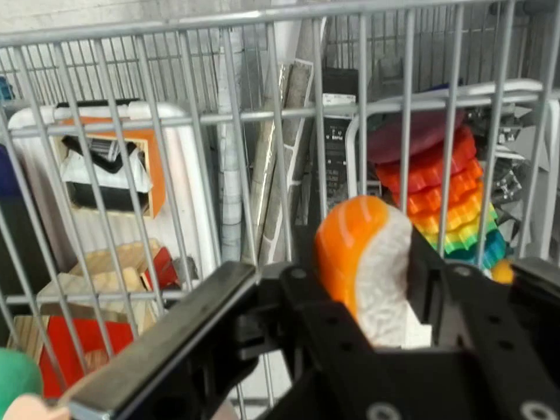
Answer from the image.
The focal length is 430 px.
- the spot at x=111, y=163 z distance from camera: 59.4 centimeters.
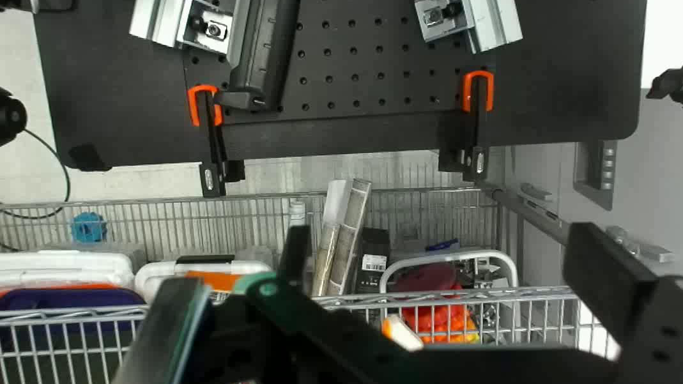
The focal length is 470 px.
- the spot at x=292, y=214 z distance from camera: 112.8 centimeters.
